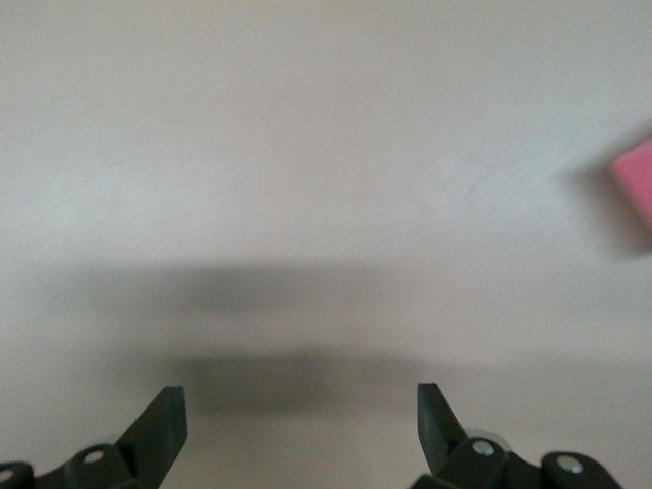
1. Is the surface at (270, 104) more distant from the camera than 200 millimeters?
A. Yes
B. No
A. Yes
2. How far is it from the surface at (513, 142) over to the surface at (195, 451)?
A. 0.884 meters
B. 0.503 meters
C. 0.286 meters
C. 0.286 meters
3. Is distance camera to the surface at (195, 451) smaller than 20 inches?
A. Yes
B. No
A. Yes
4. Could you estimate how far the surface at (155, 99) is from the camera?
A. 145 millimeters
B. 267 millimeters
B. 267 millimeters
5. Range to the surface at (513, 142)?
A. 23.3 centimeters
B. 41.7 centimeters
A. 23.3 centimeters
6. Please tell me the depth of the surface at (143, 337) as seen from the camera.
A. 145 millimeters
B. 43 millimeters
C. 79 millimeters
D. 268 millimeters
D. 268 millimeters
